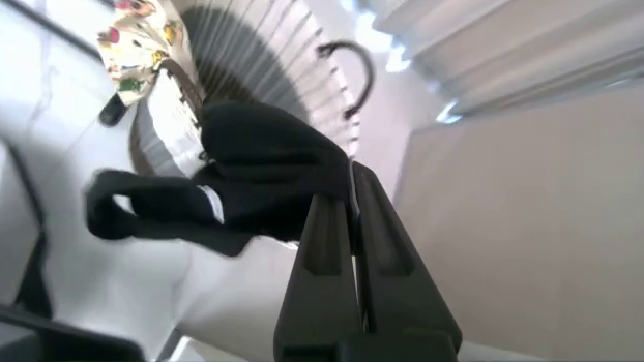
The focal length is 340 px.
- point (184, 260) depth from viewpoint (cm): 83.9
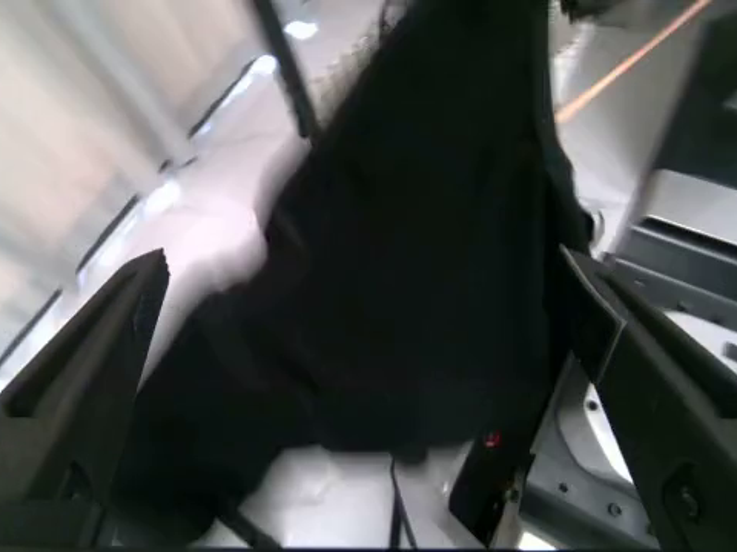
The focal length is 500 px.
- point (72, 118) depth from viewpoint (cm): 126.5
